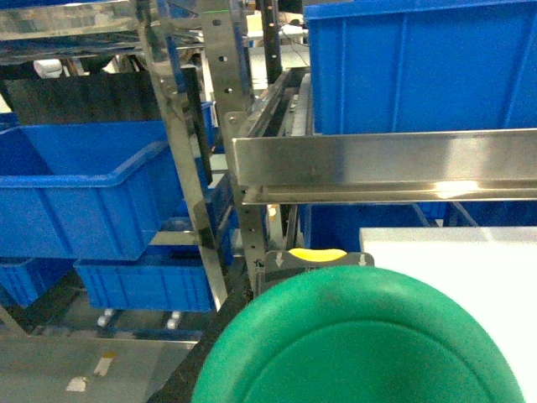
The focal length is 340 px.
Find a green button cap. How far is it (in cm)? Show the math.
Location: (361, 337)
Edge pixels: (221, 334), (487, 334)
Span in the image = 487 − 221 = 266 px
Physical span ≈ 6.3 cm
Distance from the camera = focal length × physical span ÷ span in the image = 340 × 6.3 ÷ 266 = 8.1 cm
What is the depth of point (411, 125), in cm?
44.6
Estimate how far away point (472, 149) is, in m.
0.419
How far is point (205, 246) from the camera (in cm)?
73.1
